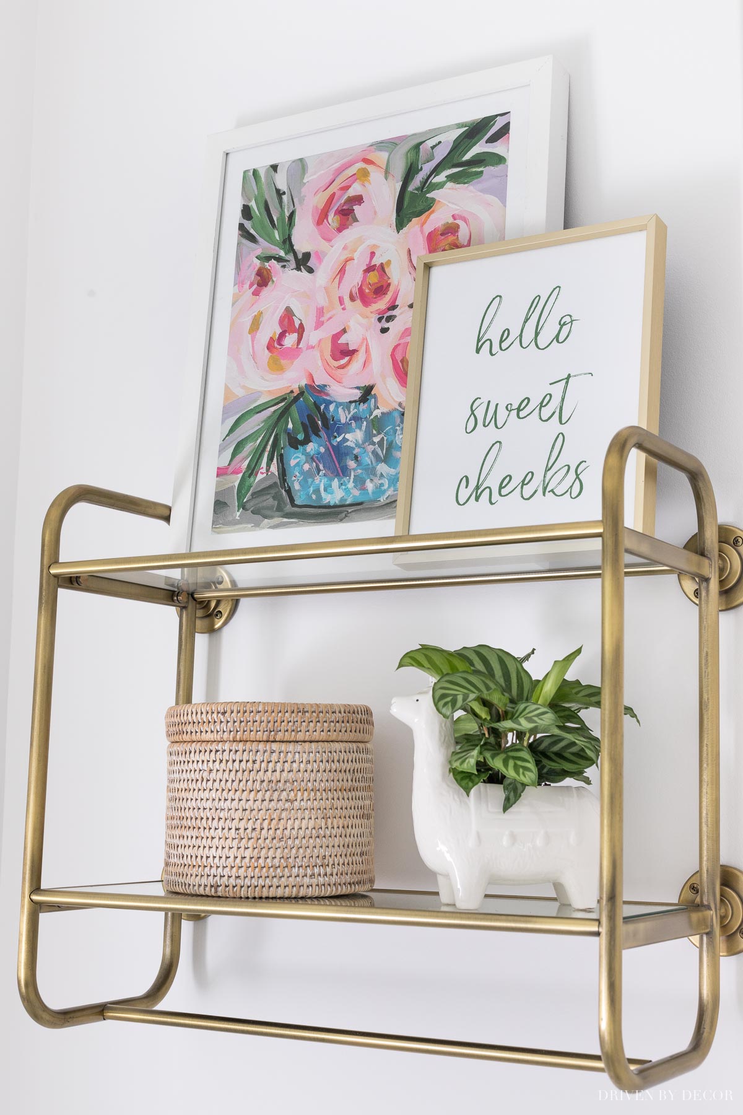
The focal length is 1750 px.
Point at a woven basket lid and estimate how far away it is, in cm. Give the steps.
Location: (267, 721)
Edges: (165, 721), (372, 724)
Size in pixels = sqrt((372 - 165)**2 + (724 - 721)**2) = 207 px
Physical size ~ 18.7 cm
Distance from the camera = focal length * physical size / size in pixels = 1750 * 18.7 / 207 = 158.1 cm
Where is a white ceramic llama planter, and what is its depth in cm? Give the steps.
Location: (493, 832)
Edges: (391, 709), (596, 897)
Size in pixels = sqrt((596 - 391)**2 + (897 - 709)**2) = 278 px
Physical size ~ 23.4 cm
Distance from the camera = focal length * physical size / size in pixels = 1750 * 23.4 / 278 = 147.3 cm
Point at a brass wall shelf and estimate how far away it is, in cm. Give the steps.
Location: (408, 907)
Edges: (34, 745), (714, 778)
Size in pixels = sqrt((714 - 34)**2 + (778 - 745)**2) = 681 px
Physical size ~ 58.4 cm
Distance from the camera = focal length * physical size / size in pixels = 1750 * 58.4 / 681 = 150.1 cm
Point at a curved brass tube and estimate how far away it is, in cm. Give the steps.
Location: (617, 756)
Edges: (648, 1086), (653, 435)
Size in pixels = sqrt((653 - 648)**2 + (1086 - 435)**2) = 651 px
Physical size ~ 51.6 cm
Distance from the camera = focal length * physical size / size in pixels = 1750 * 51.6 / 651 = 138.7 cm
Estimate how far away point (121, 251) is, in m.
2.012
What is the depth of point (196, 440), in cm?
181.5
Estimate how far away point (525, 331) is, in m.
1.622
